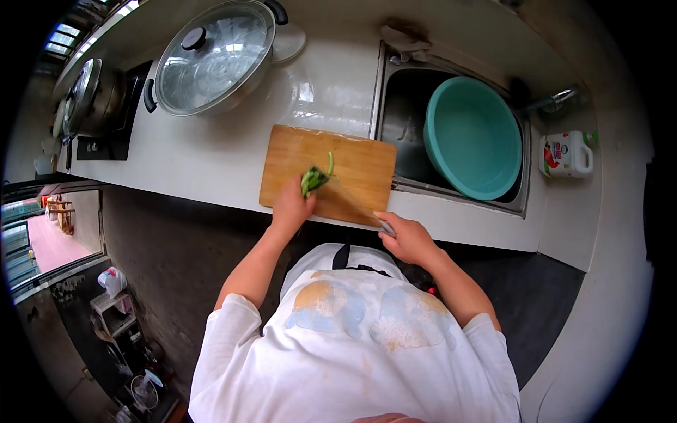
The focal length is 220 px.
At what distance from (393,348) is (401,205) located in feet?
1.178

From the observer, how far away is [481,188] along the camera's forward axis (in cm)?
51.3

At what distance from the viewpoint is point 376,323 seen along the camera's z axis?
239 mm

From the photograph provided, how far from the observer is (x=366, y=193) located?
49.8cm

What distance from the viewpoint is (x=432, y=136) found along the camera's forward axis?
49.5cm

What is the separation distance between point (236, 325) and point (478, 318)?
0.377 m

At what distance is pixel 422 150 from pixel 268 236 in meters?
0.601

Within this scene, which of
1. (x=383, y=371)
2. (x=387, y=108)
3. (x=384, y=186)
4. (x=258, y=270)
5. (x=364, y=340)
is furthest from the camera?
(x=387, y=108)

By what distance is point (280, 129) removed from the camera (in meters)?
0.482

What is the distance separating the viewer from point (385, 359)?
0.605ft

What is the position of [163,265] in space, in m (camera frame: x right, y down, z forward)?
(-1.335, 0.424, 1.300)

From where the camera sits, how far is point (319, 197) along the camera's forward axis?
0.513 m

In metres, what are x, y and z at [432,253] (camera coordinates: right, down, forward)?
(0.181, 0.073, 0.352)

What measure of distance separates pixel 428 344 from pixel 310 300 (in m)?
0.160

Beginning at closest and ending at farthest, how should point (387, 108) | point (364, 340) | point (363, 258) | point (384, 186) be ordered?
1. point (364, 340)
2. point (363, 258)
3. point (384, 186)
4. point (387, 108)

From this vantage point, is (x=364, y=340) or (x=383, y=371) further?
(x=364, y=340)

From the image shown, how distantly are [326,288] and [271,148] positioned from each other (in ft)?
1.166

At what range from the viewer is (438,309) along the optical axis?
0.254m

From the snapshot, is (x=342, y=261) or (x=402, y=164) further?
(x=402, y=164)

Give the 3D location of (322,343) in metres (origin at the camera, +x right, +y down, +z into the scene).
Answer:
(-0.009, 0.144, 0.204)

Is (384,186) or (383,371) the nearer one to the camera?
(383,371)

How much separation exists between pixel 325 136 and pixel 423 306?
0.403m

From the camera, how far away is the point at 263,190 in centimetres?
50.1
